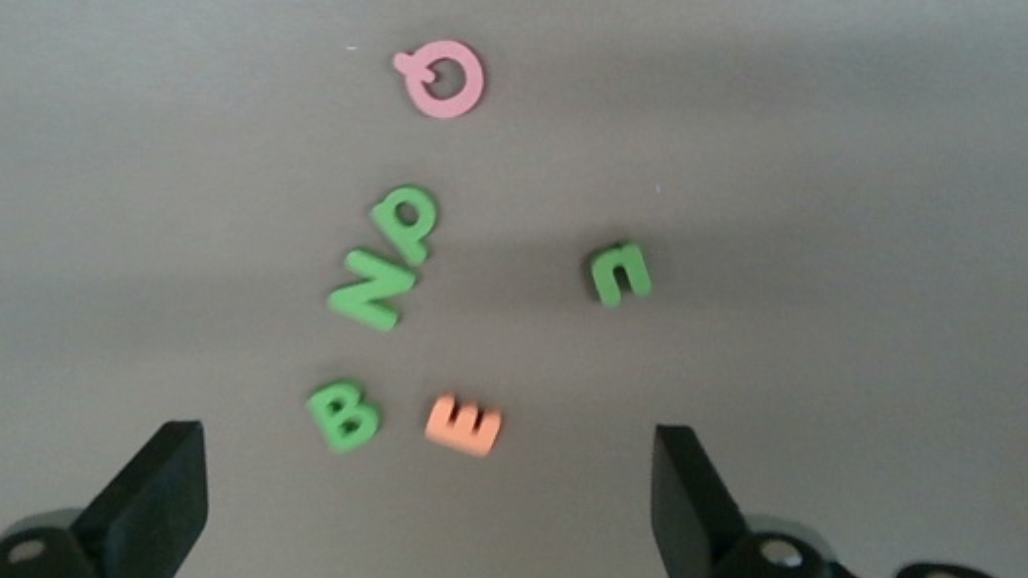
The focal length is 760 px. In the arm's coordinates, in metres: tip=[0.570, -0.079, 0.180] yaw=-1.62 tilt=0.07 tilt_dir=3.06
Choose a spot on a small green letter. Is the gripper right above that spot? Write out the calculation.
Small green letter: at (345, 418)
Going straight down, the gripper lands at: (454, 254)
Error right in the image ≈ -0.053 m
Error up in the image ≈ -0.077 m
Image right, in the arm's axes = (cos(yaw), sin(yaw)) = (cos(-1.62), sin(-1.62)) = (-0.049, -0.999)
Image up, in the arm's axes = (-sin(yaw), cos(yaw)) = (0.999, -0.049)
Move = error right · image right + error up · image up = -0.053 · (-0.049, -0.999) + (-0.077) · (0.999, -0.049) = (-0.074, 0.057) m
New position = tip + move = (0.570, -0.079) + (-0.074, 0.057) = (0.496, -0.022) m
Distance to move = √((-0.074)² + 0.057²) = 0.093 m
Lined up (within 0.02 m)? 0.093 ≥ 0.02, so no
